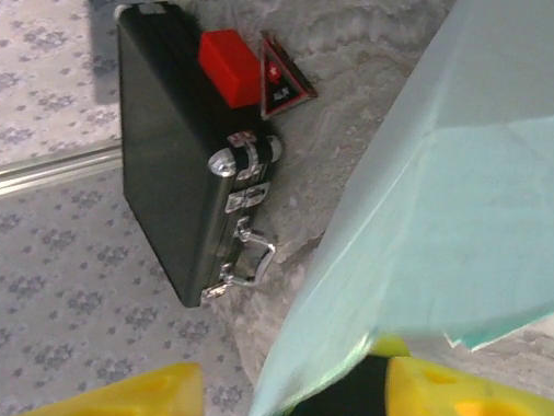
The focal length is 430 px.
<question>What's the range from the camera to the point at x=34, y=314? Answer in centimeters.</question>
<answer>63.9</answer>
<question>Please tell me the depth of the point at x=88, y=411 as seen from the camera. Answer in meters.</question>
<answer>0.072</answer>
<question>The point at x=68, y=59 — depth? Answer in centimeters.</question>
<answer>59.0</answer>
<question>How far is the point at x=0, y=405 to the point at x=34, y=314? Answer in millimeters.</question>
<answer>125</answer>
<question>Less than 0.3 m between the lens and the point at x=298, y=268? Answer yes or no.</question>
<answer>no</answer>
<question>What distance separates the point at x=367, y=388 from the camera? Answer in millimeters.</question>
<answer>166</answer>
